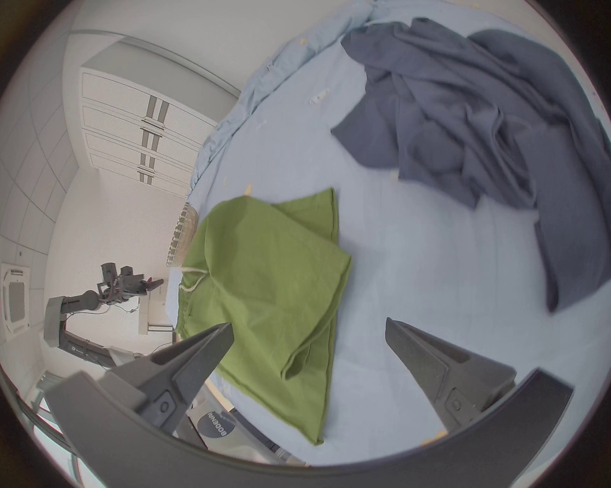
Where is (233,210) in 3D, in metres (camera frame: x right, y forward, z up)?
(-0.124, 0.271, 0.059)

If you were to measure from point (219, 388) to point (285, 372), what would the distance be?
0.256m

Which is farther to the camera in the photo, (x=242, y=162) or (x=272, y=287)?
(x=242, y=162)

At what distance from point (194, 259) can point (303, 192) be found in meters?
0.245

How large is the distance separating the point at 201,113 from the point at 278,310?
157.0 centimetres

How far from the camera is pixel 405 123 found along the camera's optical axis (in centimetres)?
11.4

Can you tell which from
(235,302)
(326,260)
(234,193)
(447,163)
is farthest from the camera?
(234,193)

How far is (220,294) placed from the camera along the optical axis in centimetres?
27.6

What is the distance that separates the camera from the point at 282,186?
24.4 cm

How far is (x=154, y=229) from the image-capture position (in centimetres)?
198.0

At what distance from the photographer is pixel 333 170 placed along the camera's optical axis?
0.181 m

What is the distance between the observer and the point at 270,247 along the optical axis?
218mm

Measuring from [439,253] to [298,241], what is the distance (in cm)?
13.3

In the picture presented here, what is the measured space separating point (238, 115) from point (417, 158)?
0.786m

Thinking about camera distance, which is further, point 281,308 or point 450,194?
point 281,308

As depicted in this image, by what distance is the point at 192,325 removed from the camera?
349 mm

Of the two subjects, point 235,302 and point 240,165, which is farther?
point 240,165

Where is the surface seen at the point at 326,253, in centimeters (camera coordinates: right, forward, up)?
(1.9, 14.9, -0.8)

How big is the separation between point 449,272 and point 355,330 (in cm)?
8.5

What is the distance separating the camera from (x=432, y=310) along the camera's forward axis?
0.092 metres

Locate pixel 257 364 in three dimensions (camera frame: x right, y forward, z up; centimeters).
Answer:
(-6.1, 18.2, -15.7)

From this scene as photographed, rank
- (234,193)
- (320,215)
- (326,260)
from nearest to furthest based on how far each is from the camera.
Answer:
(326,260) < (320,215) < (234,193)

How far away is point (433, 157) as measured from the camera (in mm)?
93
